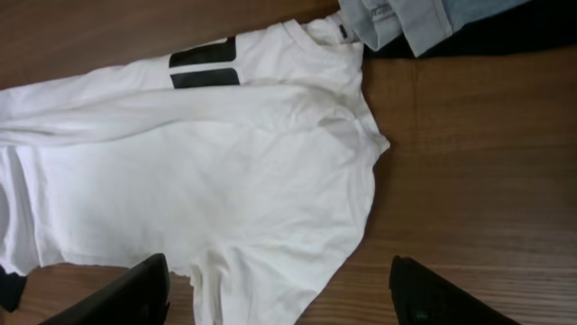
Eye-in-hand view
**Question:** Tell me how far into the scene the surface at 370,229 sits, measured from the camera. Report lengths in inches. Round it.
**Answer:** 13

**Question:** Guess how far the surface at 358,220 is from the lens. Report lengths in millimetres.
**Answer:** 314

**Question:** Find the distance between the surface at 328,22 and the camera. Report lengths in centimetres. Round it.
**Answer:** 29

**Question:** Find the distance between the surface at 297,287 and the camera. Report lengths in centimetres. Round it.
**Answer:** 35

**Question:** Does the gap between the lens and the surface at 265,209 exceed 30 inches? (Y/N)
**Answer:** N

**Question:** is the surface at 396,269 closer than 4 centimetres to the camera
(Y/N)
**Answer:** N

